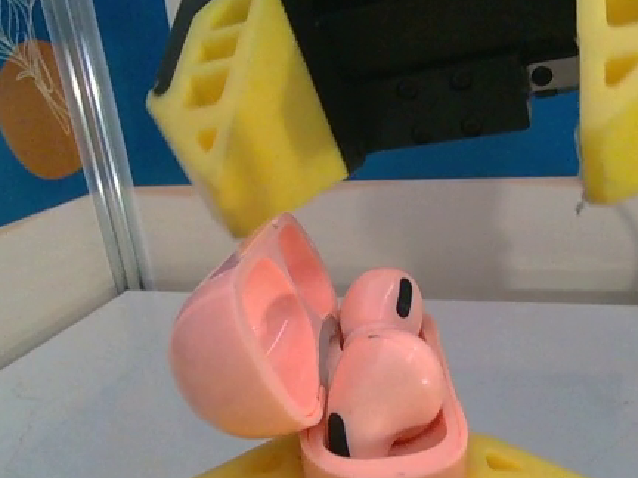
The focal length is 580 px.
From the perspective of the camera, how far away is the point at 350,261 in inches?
28.81

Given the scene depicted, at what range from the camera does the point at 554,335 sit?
53.3 centimetres

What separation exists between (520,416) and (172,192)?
540 millimetres

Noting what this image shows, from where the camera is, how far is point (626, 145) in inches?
3.12

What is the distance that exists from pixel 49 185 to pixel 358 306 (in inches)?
28.61

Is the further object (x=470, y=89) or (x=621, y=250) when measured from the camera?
(x=621, y=250)

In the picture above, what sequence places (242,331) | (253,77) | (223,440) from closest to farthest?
1. (242,331)
2. (253,77)
3. (223,440)

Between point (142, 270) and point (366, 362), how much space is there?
0.806 meters

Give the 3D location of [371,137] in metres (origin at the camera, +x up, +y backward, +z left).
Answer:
(0.031, -0.179, -0.016)

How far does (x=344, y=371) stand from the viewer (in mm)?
72

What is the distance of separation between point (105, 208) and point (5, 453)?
0.387 metres

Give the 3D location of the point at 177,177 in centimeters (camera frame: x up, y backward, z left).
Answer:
(8.0, -78.2, 18.2)

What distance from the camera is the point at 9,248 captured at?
0.674 m

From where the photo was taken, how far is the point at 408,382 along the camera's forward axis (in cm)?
6.8

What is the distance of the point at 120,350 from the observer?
24.69 inches

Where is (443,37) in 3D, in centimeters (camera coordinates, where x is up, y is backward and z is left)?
(5.4, -15.4, -3.4)

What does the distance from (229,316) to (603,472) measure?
1.255ft

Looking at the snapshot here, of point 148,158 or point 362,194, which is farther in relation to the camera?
point 148,158

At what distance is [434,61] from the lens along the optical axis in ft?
0.523

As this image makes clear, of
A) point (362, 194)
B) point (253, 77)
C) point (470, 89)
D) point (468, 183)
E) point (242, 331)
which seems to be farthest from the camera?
point (362, 194)

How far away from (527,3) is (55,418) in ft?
1.677

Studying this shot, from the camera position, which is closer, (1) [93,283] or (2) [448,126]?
(2) [448,126]

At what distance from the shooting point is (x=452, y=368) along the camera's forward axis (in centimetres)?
50.7
